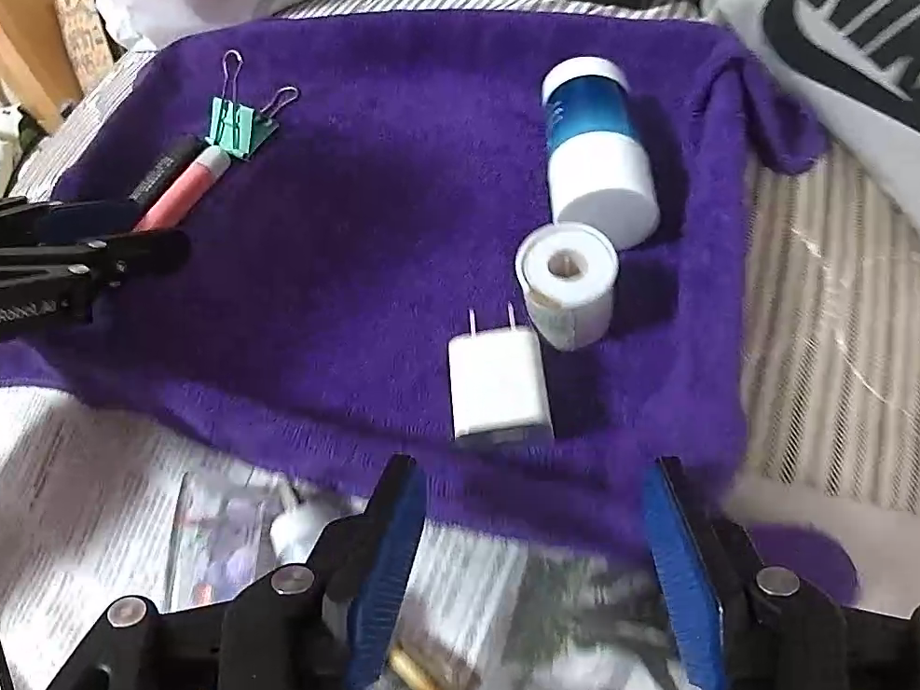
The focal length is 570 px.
Find the small white roll in the image. Is the towel at pixel x=382, y=212 to the right or left of it?
(A) left
(B) right
-> A
How must the towel at pixel x=382, y=212 translate in the camera frame (left/right, up/down, forward/back) to arrive where the white plug charger at pixel x=495, y=385 is?
(A) right 5.1 centimeters, then down 6.3 centimeters, then back 6.9 centimeters
(B) left 5.1 centimeters, then up 6.3 centimeters, then back 6.9 centimeters
(C) right 5.1 centimeters, then up 6.3 centimeters, then back 6.9 centimeters
(D) left 5.1 centimeters, then down 6.3 centimeters, then back 6.9 centimeters
-> A
In this gripper camera view, is the small white roll too wide to fit between fingers that open to 5 centimeters?
(A) Yes
(B) No
-> B
